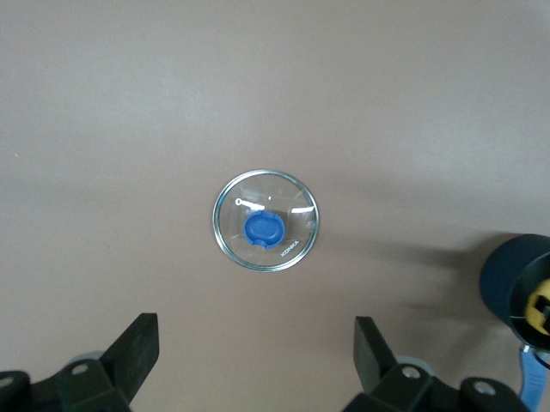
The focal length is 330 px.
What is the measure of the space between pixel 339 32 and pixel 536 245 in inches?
17.39

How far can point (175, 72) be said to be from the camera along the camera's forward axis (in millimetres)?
510

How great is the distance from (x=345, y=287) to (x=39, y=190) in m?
0.539

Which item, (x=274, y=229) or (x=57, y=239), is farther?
(x=57, y=239)

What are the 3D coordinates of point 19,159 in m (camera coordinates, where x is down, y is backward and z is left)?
(-0.082, -0.537, 0.421)

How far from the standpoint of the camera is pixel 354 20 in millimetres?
494

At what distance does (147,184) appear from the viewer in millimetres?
543

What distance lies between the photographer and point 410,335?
58.7cm

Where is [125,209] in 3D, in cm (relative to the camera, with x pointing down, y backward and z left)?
(0.0, -55.1, 25.2)

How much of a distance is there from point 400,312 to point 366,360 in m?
0.498

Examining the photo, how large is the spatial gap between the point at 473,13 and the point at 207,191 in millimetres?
487

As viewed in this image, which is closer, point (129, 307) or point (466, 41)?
point (466, 41)

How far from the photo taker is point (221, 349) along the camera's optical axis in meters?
0.597

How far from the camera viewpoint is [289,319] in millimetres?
585

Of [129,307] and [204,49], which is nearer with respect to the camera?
[204,49]

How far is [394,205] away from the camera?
54.4cm

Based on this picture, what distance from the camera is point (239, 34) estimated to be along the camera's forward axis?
0.499 meters

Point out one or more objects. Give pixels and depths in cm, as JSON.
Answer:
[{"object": "lid", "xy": [265, 221], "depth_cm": 49.3}]
